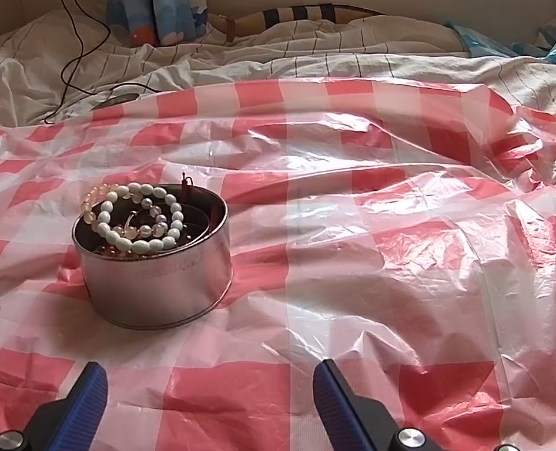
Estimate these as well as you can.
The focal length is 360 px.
Estimate how far from the lens point (517, 292) is. Answer in m. A rough figure will do.
Around 0.18 metres.
Can you tell how far point (98, 137) is from the camera, in m? A rough figure will do.
Around 0.42 metres.
What depth would a depth sensor at the camera report for point (251, 188), in m? A rough figure will do.
Around 0.30 metres.
Range to point (304, 71), in m? A rough figure will do.
Around 0.59 metres.
In the actual world, point (517, 292) is how far from point (304, 71), in m? A rough figure will do.
Around 0.52 metres.
So how far away from us is point (473, 363) in this picture, in m? A rough figure will do.
Around 0.16 metres.
